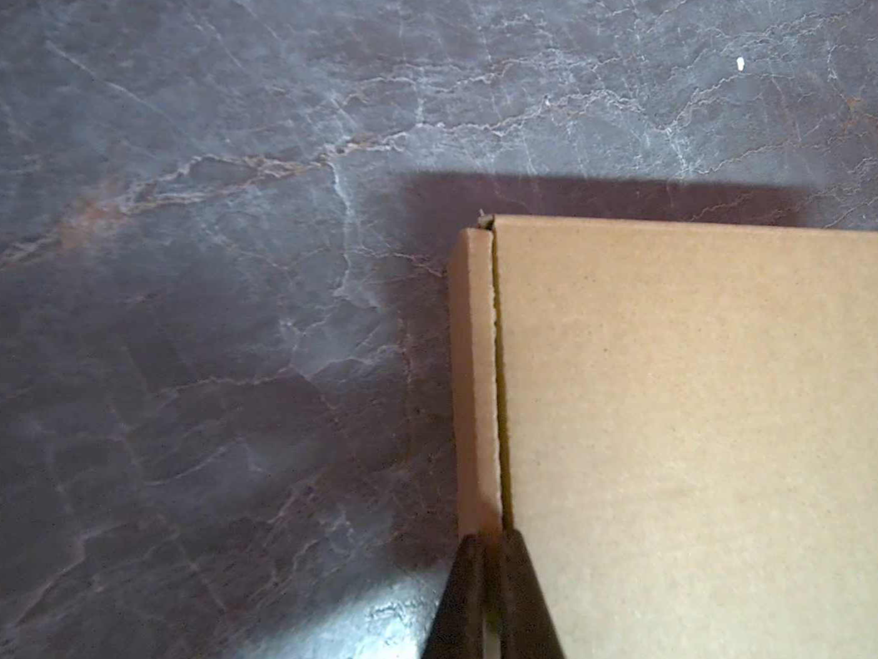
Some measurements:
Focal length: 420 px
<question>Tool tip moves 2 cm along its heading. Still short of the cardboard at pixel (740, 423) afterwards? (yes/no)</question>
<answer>yes</answer>
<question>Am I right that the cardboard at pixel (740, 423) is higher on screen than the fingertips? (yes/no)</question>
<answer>yes</answer>
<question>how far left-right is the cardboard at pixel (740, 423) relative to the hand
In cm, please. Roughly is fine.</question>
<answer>right by 7</answer>
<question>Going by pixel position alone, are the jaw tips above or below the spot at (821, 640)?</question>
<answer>above</answer>
